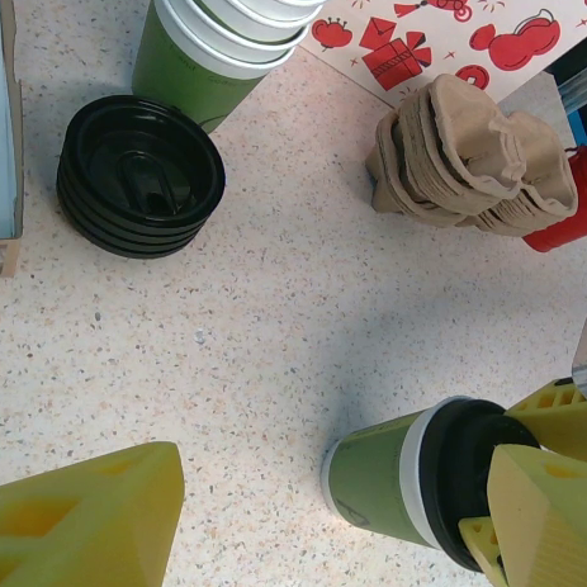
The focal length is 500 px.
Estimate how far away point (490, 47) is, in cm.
45.5
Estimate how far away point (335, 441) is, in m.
0.359
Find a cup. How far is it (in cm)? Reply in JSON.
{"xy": [180, 71], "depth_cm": 28.6}
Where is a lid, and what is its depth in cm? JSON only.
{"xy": [148, 166], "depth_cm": 29.9}
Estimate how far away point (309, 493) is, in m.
0.335
